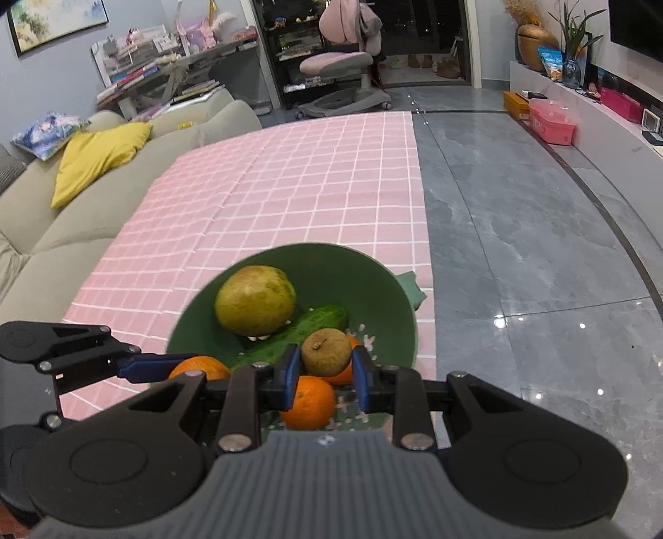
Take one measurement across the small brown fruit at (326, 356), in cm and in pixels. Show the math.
Real size ≈ 2.3 cm
Endpoints: (326, 328), (326, 376)
Size in pixels = 376 - 328 = 48 px
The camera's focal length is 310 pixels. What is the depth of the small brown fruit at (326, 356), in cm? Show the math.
Depth = focal length · real size / size in pixels = 310 · 2.3 / 48 = 14.9 cm
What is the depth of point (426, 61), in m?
2.907
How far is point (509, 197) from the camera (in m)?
1.018
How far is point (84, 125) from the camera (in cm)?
102.2
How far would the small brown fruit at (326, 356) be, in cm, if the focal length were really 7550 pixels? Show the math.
Depth = focal length · real size / size in pixels = 7550 · 2.3 / 48 = 361.8 cm
